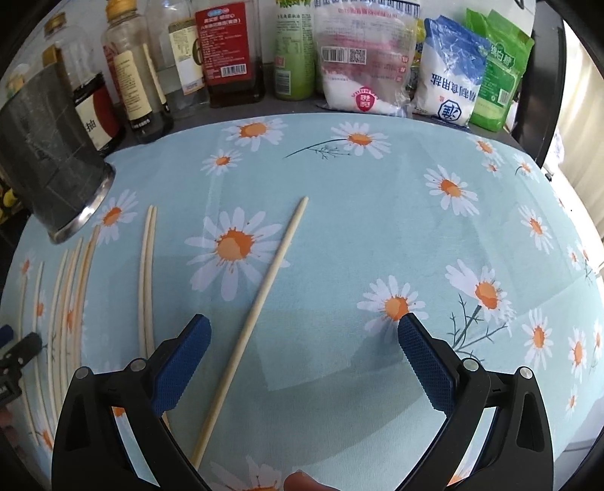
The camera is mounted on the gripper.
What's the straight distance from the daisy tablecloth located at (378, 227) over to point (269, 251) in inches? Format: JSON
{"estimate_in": 2.9}

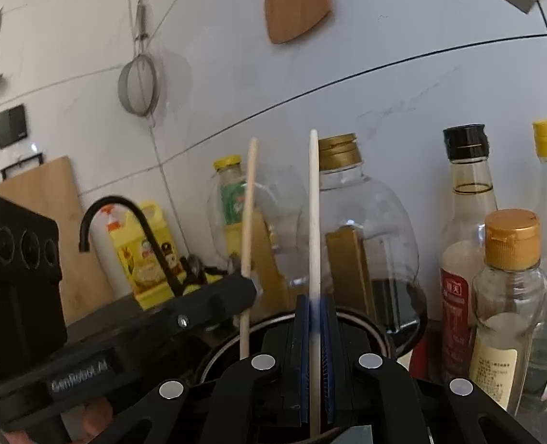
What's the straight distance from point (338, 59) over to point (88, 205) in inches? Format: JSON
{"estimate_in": 25.2}

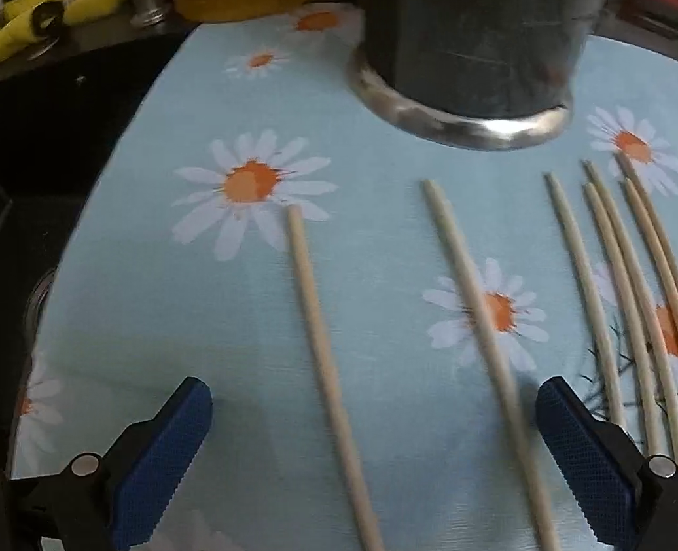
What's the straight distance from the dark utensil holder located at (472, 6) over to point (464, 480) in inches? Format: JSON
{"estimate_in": 6.0}

